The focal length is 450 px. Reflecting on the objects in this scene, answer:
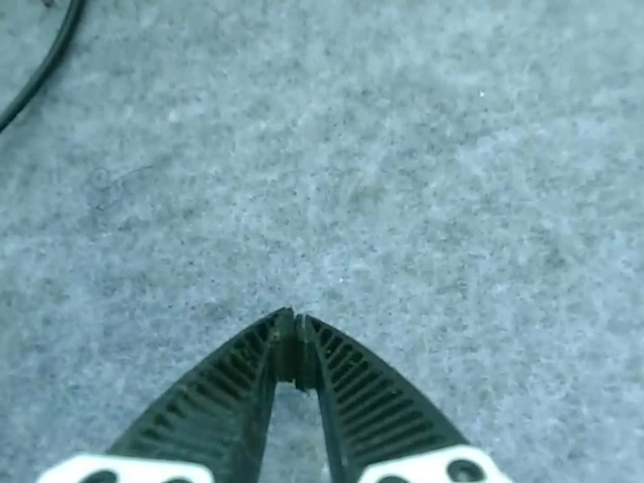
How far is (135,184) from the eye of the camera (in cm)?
14.1

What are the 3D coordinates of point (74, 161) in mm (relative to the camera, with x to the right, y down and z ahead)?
(-81, -25, 143)

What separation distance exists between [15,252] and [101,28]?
0.077m

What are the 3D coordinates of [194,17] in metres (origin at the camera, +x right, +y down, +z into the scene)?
(-0.045, -0.072, 0.146)

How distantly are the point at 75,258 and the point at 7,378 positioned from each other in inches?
1.63

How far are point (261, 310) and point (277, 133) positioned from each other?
54 mm

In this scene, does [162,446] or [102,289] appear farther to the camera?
[102,289]

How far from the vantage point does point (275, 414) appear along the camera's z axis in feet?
0.420

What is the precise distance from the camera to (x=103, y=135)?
14.4cm

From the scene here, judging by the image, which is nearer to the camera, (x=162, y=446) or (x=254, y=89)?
(x=162, y=446)

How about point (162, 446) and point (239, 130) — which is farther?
point (239, 130)

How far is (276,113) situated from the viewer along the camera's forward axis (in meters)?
0.140

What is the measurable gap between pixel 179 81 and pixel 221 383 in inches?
3.84

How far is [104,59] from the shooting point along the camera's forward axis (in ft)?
0.482

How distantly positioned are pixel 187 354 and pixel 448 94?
10.9 centimetres

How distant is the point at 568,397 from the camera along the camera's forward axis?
12.1 cm

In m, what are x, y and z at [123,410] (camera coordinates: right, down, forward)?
(-0.062, 0.049, 0.133)

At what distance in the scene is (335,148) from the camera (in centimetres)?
13.7

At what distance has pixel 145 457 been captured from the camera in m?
0.076

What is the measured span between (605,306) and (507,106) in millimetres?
62

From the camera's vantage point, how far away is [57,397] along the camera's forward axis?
5.30 inches
